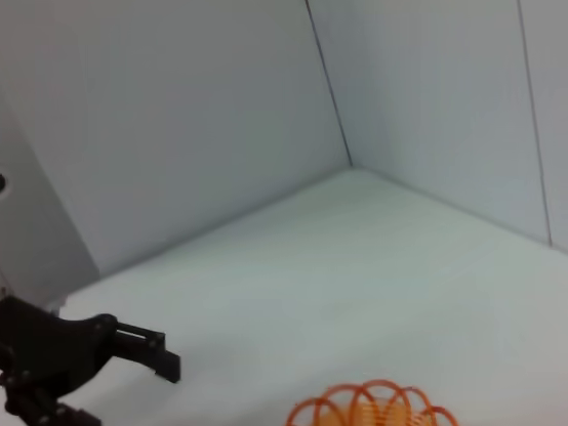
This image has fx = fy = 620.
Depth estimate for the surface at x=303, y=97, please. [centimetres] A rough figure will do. 88 centimeters
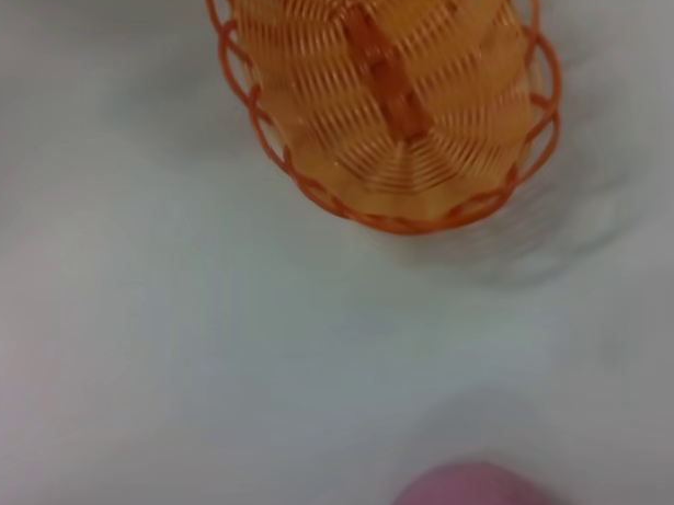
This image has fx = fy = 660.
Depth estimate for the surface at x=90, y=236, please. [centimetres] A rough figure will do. 30 centimeters
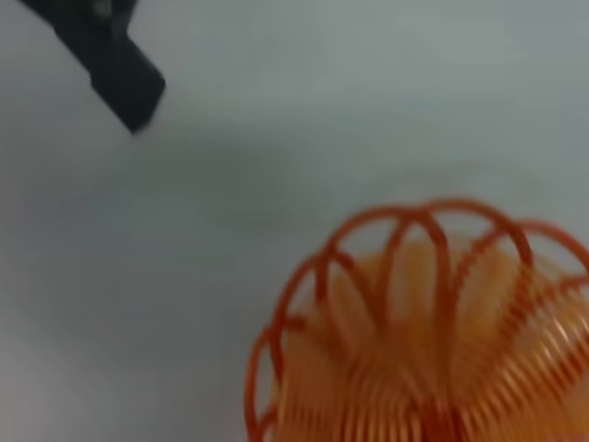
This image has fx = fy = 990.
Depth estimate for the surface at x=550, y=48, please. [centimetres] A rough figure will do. 38 centimeters
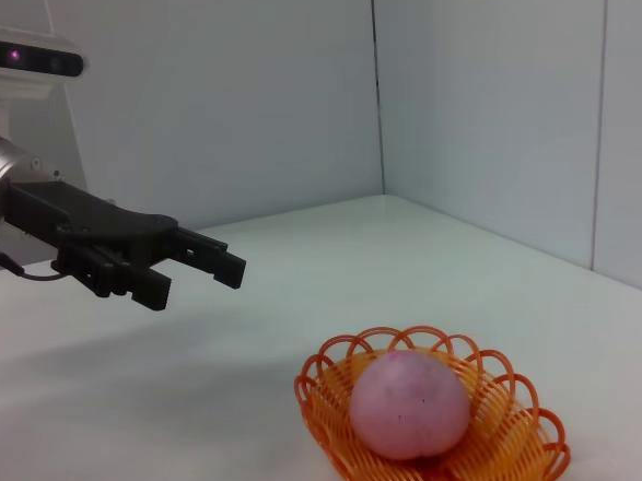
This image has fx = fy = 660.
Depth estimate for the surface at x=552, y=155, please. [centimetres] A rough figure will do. 63 centimeters
